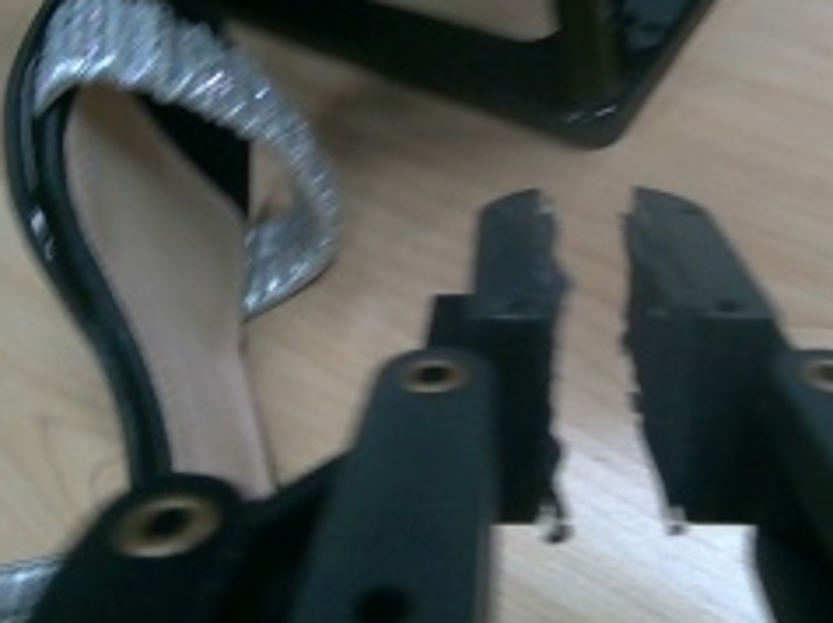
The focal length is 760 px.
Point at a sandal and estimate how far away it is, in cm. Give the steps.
Pixel: (110, 141)
Edge pixels: (48, 269), (319, 155)
Size in pixels = √((319 − 48)² + (269 − 155)²) = 294 px
Physical size ≈ 7.5 cm
Depth = focal length × physical size / size in pixels = 760 × 7.5 / 294 = 19.4 cm
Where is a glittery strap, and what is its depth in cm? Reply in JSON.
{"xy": [120, 43], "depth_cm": 18.4}
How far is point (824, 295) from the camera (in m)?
0.212
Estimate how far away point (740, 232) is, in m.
0.229
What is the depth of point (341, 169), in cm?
27.2
